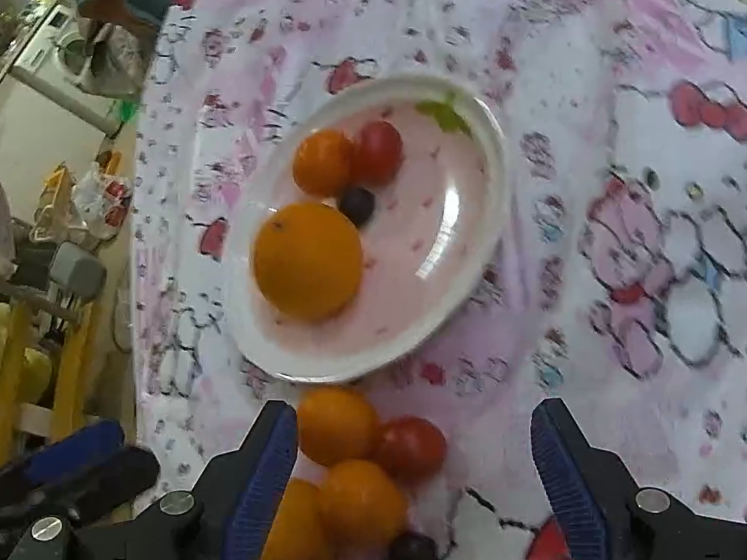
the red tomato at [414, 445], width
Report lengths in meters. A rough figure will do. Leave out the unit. 0.03
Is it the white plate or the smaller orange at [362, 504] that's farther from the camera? white plate
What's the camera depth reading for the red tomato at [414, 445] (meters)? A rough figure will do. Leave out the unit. 0.20
